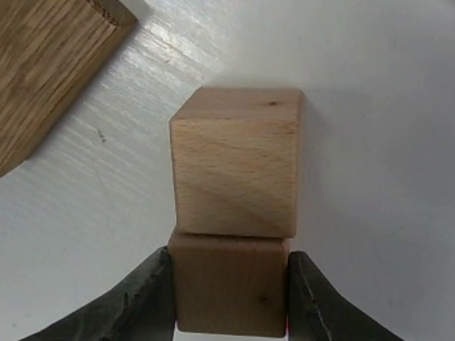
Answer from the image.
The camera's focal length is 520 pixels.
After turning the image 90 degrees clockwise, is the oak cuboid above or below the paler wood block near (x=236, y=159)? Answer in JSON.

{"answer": "above"}

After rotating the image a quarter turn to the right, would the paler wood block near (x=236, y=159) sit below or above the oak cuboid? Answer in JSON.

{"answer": "below"}

